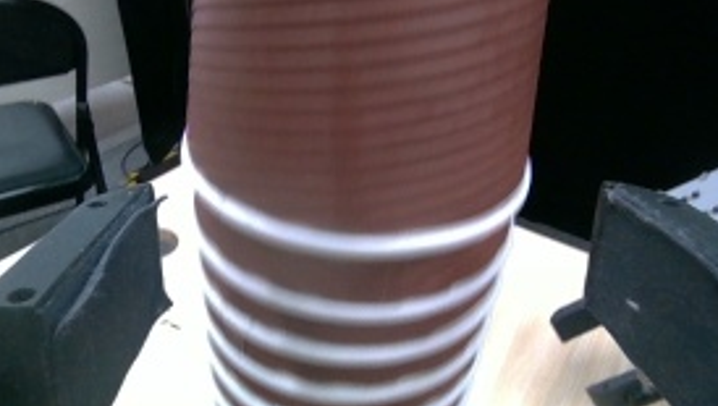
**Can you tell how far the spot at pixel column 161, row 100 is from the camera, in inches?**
About 63.6 in.

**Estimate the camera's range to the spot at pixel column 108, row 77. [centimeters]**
About 181.3 cm.

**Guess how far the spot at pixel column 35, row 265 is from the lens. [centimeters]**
About 7.0 cm.

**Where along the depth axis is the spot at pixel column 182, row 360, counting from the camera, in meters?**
About 0.428 m.

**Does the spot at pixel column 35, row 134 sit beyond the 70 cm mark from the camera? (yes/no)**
Yes.

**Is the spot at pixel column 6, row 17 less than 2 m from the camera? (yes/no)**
Yes.

